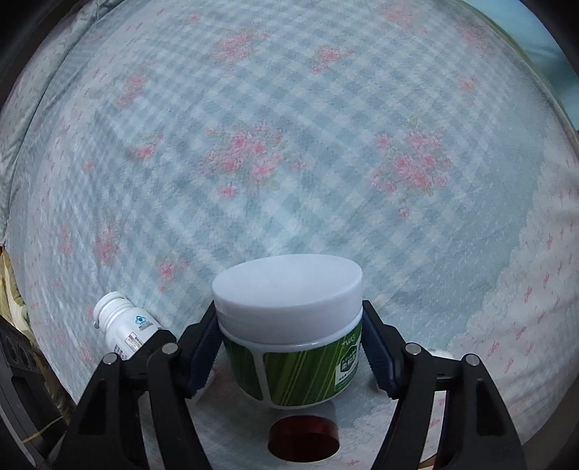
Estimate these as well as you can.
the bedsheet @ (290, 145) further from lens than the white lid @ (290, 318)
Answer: Yes.
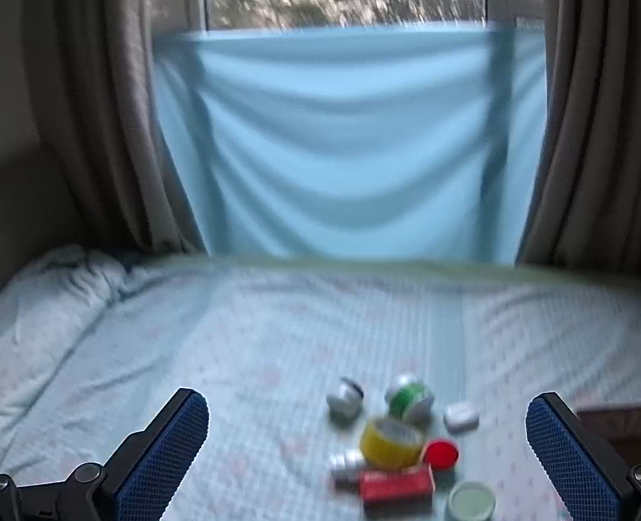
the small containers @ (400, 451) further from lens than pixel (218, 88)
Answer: No.
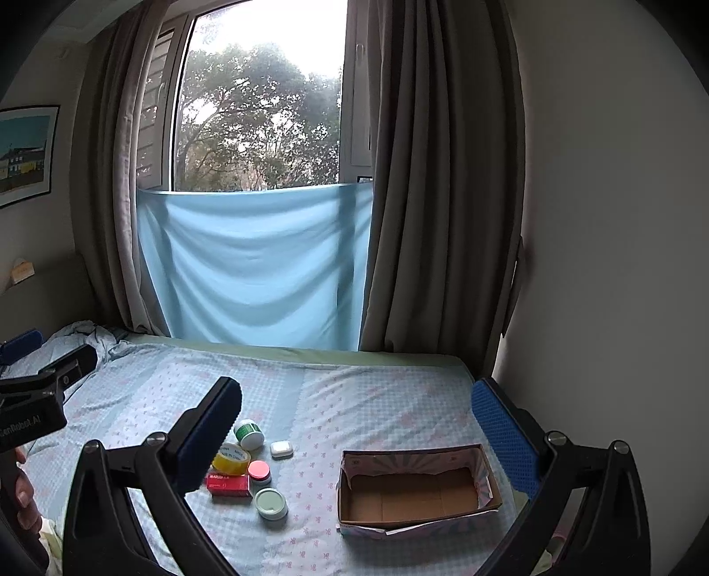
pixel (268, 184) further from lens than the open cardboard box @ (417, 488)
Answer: Yes.
